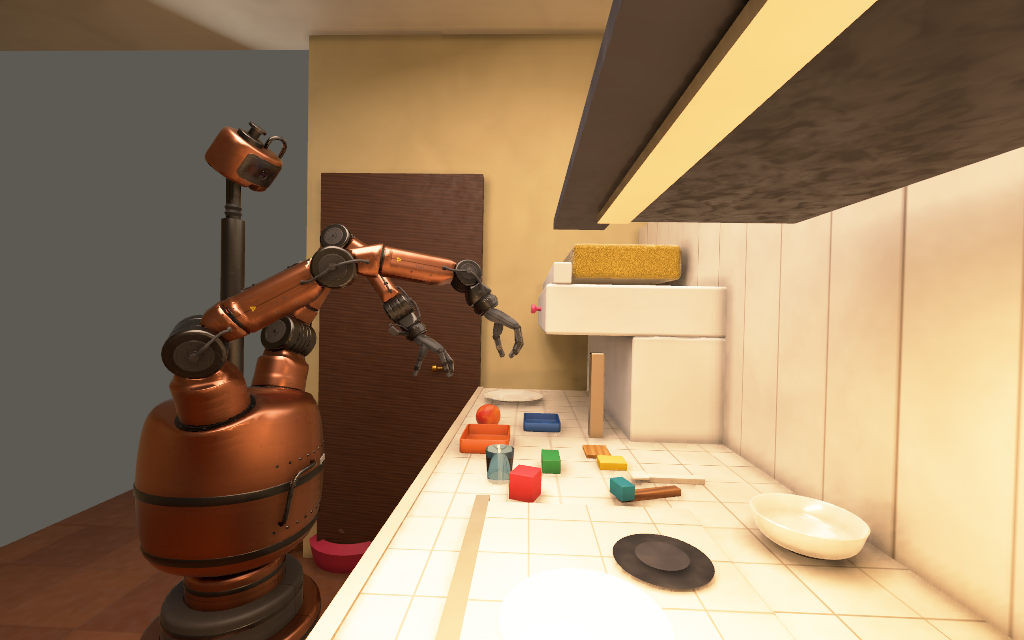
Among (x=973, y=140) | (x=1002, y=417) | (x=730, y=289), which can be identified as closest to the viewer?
(x=973, y=140)

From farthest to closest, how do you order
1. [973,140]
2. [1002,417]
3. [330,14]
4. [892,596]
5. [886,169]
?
[330,14], [892,596], [1002,417], [886,169], [973,140]

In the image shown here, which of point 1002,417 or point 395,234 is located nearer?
point 1002,417

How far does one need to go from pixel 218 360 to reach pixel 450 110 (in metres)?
1.712

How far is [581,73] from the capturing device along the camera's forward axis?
6.930 ft

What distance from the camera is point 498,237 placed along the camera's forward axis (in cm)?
214.0

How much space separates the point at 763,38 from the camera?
7.16 inches

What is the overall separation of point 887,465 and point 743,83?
69.3cm

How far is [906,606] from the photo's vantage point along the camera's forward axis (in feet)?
1.703

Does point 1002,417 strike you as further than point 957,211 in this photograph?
No

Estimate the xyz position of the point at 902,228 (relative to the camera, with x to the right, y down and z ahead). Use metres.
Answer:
(0.563, -0.132, 0.618)

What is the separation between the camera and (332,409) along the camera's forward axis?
212.3 centimetres

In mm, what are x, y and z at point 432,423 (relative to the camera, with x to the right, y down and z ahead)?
(-391, 509, 2105)

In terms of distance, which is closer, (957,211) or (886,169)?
(886,169)

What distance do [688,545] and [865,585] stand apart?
0.712ft

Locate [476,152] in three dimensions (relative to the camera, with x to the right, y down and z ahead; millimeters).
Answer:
(-177, -836, 2138)

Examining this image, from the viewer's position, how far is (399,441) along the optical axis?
211.3 centimetres

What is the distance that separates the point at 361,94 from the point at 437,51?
43.7cm

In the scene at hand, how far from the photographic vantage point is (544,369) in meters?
2.141

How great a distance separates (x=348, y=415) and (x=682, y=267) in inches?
65.86

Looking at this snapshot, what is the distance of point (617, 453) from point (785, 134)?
868 mm

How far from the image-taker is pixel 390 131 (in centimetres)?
215.2

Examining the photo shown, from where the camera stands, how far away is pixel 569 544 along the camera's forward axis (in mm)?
616
